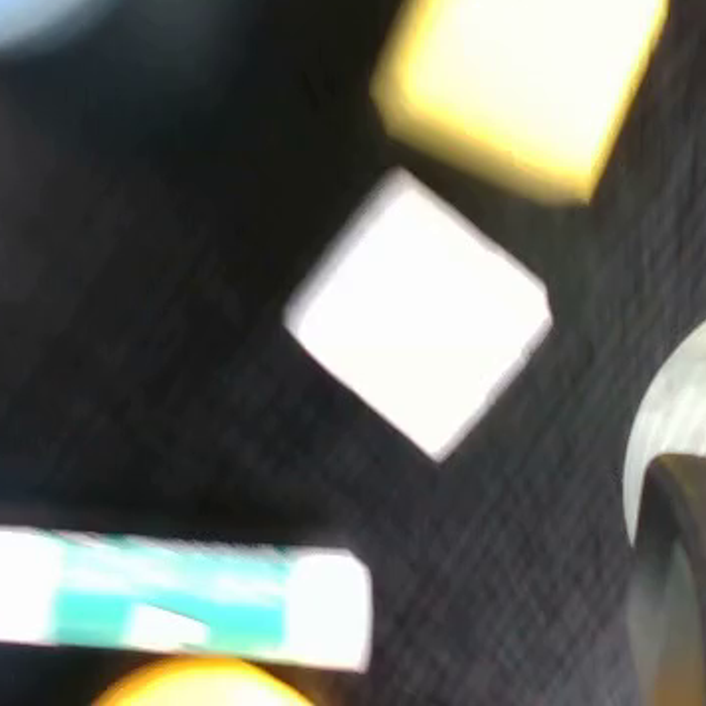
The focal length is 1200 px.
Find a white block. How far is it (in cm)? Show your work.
Location: (419, 314)
Edges: (355, 391), (483, 236)
Size in the image = √((483 − 355)² + (391 − 236)²) = 201 px
Physical size ≈ 3.9 cm
Depth = focal length × physical size / size in the image = 1200 × 3.9 / 201 = 23.3 cm
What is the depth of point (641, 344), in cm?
24.7
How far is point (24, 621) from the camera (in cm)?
23.2
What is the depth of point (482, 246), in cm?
22.5
